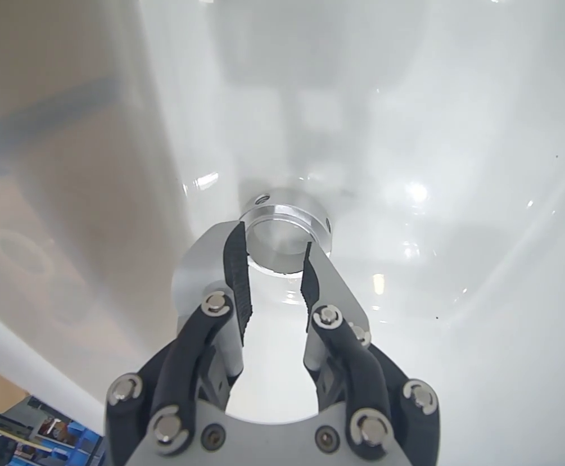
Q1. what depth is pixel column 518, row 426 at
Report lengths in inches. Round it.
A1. Roughly 5 in from the viewpoint.

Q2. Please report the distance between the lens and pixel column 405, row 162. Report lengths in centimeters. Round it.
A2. About 12 cm from the camera.

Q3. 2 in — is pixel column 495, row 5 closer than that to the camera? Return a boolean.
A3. false

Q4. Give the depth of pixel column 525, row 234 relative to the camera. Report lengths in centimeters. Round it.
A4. I'd estimate 13 cm.

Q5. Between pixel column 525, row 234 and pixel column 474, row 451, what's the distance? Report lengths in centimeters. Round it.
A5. I get 11 cm.

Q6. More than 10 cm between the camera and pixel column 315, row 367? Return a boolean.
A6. false

